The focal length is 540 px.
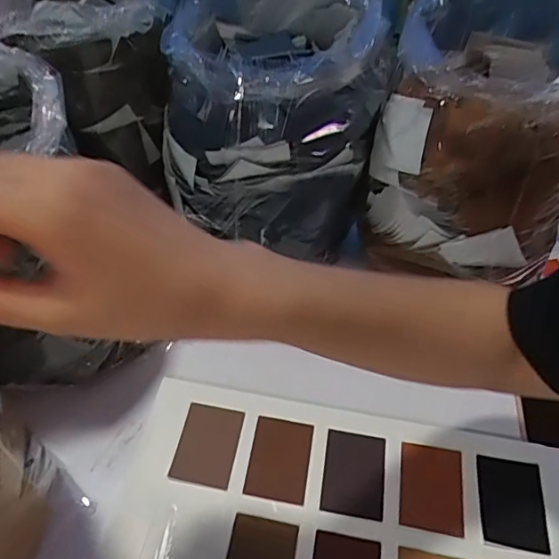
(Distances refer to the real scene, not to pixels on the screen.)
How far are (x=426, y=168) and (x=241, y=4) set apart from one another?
0.781 feet

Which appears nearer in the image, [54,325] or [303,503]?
[54,325]

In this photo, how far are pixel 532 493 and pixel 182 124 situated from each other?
393mm

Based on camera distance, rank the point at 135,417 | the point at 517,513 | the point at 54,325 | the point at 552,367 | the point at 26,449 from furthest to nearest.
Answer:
1. the point at 135,417
2. the point at 517,513
3. the point at 26,449
4. the point at 552,367
5. the point at 54,325

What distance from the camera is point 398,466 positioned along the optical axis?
17.16 inches

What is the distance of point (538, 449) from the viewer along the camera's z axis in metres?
0.447

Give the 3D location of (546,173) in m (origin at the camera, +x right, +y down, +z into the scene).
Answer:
(0.195, -0.077, 0.403)

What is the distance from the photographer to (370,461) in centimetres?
44.1

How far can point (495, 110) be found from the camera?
0.387 metres

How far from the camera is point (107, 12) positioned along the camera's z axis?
1.364 ft

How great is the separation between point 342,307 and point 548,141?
0.237 m

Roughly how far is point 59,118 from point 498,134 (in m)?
0.311

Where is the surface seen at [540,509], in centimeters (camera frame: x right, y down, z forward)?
(19.5, 17.2, 41.0)

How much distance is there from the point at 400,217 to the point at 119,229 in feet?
1.010

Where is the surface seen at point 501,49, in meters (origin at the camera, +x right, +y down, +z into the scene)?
(0.196, -0.203, 0.489)

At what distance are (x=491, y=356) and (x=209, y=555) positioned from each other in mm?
239

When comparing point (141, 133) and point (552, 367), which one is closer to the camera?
point (552, 367)

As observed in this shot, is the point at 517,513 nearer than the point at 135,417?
Yes

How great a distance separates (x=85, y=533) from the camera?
38.8 cm

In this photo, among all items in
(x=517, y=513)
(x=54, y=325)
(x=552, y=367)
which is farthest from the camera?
(x=517, y=513)

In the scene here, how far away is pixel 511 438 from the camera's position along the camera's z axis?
457mm

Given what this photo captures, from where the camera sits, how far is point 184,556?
37.8cm

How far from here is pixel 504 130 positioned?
1.303 ft
